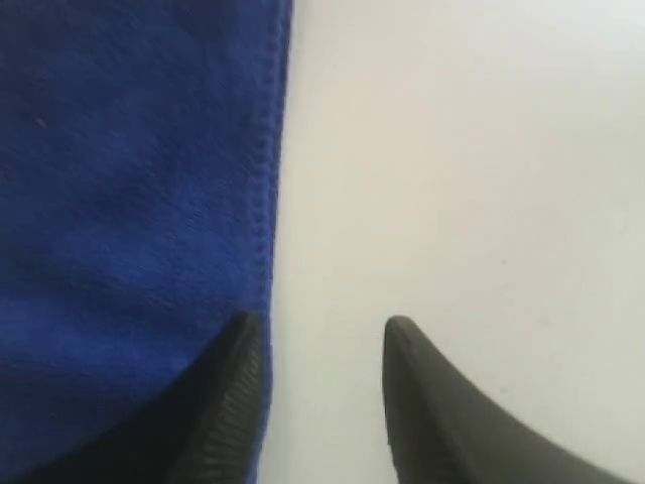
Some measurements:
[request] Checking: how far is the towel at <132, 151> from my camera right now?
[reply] About 15.0 centimeters.
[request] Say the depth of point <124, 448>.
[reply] About 6.5 centimeters.
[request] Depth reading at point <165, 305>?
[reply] About 15.4 centimeters.
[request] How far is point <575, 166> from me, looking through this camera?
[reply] About 18.4 centimeters.
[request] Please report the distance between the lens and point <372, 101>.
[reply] About 17.0 centimeters.
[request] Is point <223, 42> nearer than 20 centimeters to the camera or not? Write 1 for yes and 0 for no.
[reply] 1
